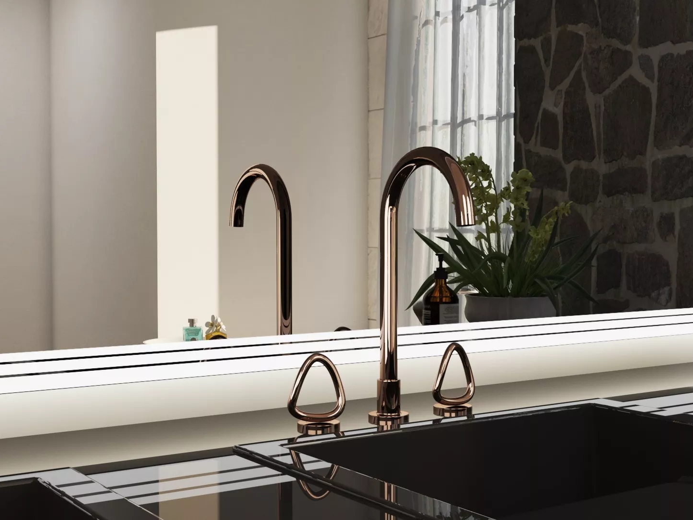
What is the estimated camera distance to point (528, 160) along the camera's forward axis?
176 centimetres

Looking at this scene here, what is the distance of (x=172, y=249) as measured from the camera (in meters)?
1.33

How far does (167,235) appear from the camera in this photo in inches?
52.3

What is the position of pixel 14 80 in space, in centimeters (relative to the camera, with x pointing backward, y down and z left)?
(-120, -25, 46)

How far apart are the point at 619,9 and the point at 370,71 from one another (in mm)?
763

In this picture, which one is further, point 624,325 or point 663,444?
point 624,325

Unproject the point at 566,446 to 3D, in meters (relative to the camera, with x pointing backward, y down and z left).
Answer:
(-1.36, 0.30, -0.35)

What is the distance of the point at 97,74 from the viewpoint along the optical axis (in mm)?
1268

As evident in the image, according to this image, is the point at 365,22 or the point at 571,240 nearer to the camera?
the point at 365,22

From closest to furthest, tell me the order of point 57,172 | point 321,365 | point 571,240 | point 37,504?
point 37,504 < point 57,172 < point 321,365 < point 571,240

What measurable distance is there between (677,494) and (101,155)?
3.25 ft

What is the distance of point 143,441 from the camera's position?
121 centimetres

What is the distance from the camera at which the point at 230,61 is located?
139 centimetres

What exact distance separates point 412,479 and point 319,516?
367 mm

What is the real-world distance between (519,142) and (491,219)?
0.17 m

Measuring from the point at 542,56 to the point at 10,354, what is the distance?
1203 mm

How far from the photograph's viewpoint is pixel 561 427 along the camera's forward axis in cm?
136

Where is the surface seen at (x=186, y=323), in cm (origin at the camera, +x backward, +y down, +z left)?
(-134, 10, 25)

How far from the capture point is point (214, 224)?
4.49ft

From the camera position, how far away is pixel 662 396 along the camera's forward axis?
1507 millimetres

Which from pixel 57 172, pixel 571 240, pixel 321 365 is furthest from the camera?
pixel 571 240

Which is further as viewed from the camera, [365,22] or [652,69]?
[652,69]

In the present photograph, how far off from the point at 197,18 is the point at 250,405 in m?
0.62
